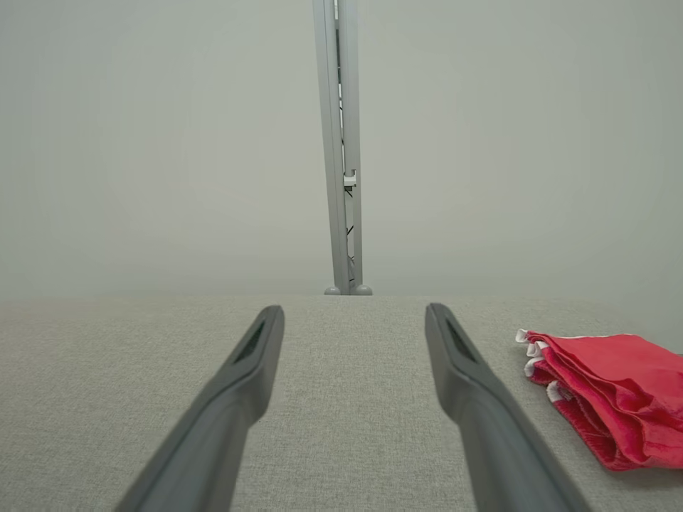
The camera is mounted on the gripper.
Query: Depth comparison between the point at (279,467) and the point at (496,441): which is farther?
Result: The point at (279,467).
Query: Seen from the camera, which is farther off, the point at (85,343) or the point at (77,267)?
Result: The point at (77,267).
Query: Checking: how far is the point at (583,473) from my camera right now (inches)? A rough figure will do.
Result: About 9 inches.
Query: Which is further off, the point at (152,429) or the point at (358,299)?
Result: The point at (358,299).
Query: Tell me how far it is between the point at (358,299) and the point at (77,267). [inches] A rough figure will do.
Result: About 30 inches.
